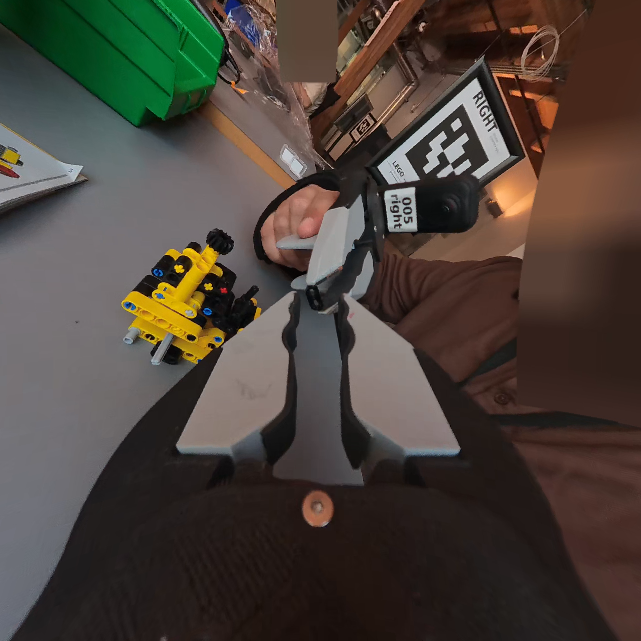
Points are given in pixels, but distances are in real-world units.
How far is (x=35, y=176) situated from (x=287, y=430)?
0.704 feet

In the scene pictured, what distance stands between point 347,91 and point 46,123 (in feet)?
12.193

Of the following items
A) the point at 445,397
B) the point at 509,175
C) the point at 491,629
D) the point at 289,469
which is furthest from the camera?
the point at 509,175

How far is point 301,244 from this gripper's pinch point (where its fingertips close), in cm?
4.9

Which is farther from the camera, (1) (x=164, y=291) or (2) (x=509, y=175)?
(2) (x=509, y=175)

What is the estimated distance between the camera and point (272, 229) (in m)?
0.244

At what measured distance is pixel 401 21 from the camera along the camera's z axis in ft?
8.814

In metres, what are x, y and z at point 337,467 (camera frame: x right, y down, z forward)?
(0.013, 0.113, 0.207)

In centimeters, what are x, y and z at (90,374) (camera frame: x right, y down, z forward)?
(-11.0, 2.6, 12.9)

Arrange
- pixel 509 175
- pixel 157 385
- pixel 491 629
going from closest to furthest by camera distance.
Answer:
pixel 491 629 < pixel 157 385 < pixel 509 175

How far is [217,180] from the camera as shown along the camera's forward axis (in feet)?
1.131

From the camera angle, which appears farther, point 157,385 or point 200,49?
point 200,49

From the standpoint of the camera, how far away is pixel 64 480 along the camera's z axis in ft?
0.340

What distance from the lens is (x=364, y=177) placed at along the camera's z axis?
21.8 cm

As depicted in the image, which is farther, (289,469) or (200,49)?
(200,49)

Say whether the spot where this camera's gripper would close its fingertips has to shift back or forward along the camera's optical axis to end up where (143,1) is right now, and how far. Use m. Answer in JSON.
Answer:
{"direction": "forward", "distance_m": 0.064}

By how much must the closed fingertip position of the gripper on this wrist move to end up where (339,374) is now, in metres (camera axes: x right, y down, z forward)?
(0.021, 0.072, 0.134)

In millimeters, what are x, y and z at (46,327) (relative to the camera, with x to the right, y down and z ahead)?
(-130, 3, 128)

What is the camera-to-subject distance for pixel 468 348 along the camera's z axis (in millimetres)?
322

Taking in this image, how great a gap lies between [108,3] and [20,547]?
362mm

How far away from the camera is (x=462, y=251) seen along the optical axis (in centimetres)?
449.5

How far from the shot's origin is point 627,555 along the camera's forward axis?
0.179 meters

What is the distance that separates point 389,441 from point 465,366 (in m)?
0.295

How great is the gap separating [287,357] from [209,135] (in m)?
0.461

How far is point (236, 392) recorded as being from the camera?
0.255ft

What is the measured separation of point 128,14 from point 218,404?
337 millimetres

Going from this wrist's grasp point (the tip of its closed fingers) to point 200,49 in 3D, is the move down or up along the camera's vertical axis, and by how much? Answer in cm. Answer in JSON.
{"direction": "up", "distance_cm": 36.2}
